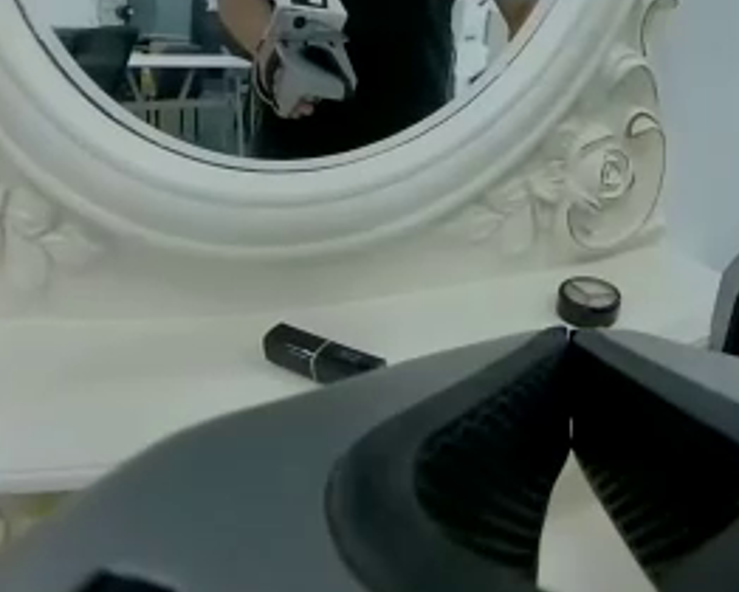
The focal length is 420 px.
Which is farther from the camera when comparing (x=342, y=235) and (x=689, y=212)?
(x=689, y=212)

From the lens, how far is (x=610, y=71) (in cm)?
26.1

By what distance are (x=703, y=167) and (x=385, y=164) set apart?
1.211 feet

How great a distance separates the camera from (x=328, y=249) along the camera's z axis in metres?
0.30

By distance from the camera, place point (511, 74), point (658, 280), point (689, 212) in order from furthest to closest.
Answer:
point (689, 212), point (658, 280), point (511, 74)

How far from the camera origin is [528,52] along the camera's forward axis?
0.846ft

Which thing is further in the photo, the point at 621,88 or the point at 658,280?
the point at 658,280

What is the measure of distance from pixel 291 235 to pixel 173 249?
7.2cm

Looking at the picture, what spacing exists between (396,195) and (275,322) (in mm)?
118

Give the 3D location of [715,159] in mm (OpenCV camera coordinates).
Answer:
(385, -132, 361)

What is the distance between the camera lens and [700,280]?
33.1cm

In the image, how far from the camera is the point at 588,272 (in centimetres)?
35.5

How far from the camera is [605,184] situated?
0.30 metres

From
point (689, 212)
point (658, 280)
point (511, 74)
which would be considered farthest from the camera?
point (689, 212)

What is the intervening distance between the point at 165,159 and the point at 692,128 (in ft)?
1.53

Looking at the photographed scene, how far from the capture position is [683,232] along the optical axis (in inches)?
15.95

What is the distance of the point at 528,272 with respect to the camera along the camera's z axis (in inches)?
13.93

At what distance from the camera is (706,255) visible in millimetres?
441

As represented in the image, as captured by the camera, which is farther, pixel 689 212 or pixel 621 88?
pixel 689 212

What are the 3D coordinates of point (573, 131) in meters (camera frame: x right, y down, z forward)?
(0.155, -0.124, 0.291)

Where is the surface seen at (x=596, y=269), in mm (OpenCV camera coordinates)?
(199, -14, 355)

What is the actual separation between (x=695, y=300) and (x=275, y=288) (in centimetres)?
33.4

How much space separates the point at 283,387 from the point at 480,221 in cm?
17.7
